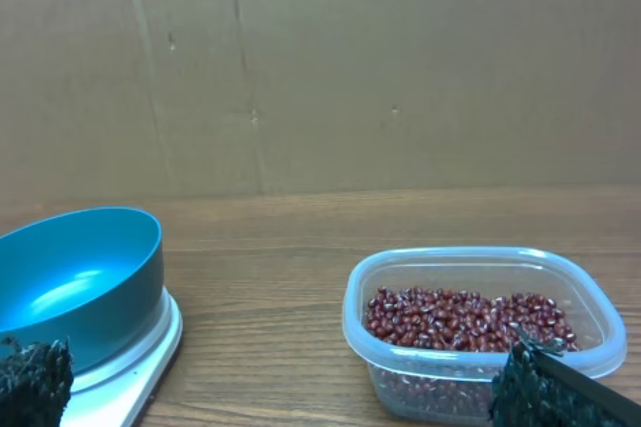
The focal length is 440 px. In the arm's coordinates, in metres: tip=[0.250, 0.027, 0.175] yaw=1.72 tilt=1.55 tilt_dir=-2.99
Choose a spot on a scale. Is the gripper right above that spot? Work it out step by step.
Scale: pixel (112, 388)
Spot straight below the gripper: below the image
Gap right in the image ≈ -0.148 m
Gap up in the image ≈ 0.156 m
Image right, in the arm's axes = (cos(yaw), sin(yaw)) = (cos(1.72), sin(1.72)) = (-0.149, 0.989)
Image up, in the arm's axes = (-sin(yaw), cos(yaw)) = (-0.989, -0.149)
Move = gap right × image right + gap up × image up = -0.148 × (-0.149, 0.989) + 0.156 × (-0.989, -0.149) = (-0.132, -0.170) m
New position = tip + move = (0.250, 0.027) + (-0.132, -0.170) = (0.118, -0.143) m
Distance to move = √((-0.132)² + (-0.170)²) = 0.215 m
Lined up (within 0.02 m)? 0.215 ≥ 0.02, so no
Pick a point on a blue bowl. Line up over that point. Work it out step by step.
Blue bowl: pixel (62, 281)
Spot straight below the gripper: below the image
Gap right in the image ≈ -0.227 m
Gap up in the image ≈ 0.259 m
Image right, in the arm's axes = (cos(yaw), sin(yaw)) = (cos(1.72), sin(1.72)) = (-0.149, 0.989)
Image up, in the arm's axes = (-sin(yaw), cos(yaw)) = (-0.989, -0.149)
Move = gap right × image right + gap up × image up = -0.227 × (-0.149, 0.989) + 0.259 × (-0.989, -0.149) = (-0.222, -0.263) m
New position = tip + move = (0.250, 0.027) + (-0.222, -0.263) = (0.028, -0.236) m
Distance to move = √((-0.222)² + (-0.263)²) = 0.344 m
Lined up to begin with (within 0.02 m)? 0.344 ≥ 0.02, so no
